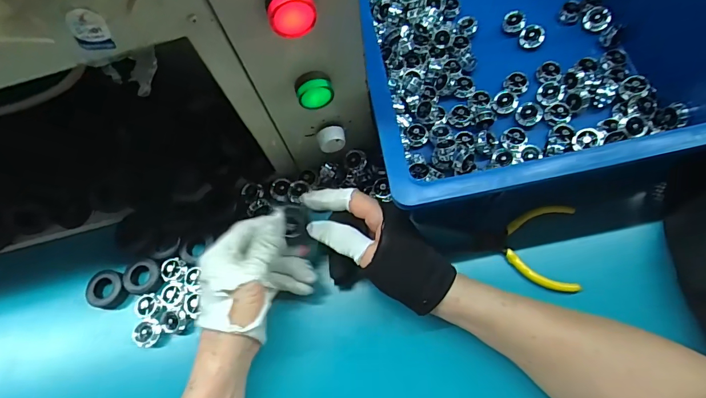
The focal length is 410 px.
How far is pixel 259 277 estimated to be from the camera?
33.2 centimetres

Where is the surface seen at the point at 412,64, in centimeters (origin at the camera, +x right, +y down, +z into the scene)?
(6.7, -15.3, 46.5)

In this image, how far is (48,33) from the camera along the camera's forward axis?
22.0 cm

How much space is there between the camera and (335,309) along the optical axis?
40.8cm

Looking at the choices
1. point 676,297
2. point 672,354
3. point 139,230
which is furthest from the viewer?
point 139,230

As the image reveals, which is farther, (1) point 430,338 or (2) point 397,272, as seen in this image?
(1) point 430,338

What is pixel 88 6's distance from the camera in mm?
209

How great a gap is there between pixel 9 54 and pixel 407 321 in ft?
1.149

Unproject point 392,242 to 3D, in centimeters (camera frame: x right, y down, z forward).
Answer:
(3.2, 3.5, 33.5)

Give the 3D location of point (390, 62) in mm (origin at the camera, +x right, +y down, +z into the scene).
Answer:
(40, -145, 432)

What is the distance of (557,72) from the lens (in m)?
0.431

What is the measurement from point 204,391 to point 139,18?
0.262m

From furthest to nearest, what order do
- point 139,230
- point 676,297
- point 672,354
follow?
point 139,230
point 676,297
point 672,354

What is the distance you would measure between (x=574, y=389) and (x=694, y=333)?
0.119 metres

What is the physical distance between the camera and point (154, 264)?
41.3 cm

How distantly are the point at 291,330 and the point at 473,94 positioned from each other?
0.310 metres

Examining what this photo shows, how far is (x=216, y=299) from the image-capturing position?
31.8 cm

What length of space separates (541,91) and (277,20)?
0.310 m

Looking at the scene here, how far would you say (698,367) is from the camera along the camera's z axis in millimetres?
277

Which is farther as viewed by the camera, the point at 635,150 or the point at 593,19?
the point at 593,19

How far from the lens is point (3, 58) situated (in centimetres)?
22.6

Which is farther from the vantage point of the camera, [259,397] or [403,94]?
[403,94]

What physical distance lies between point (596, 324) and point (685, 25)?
31.9cm
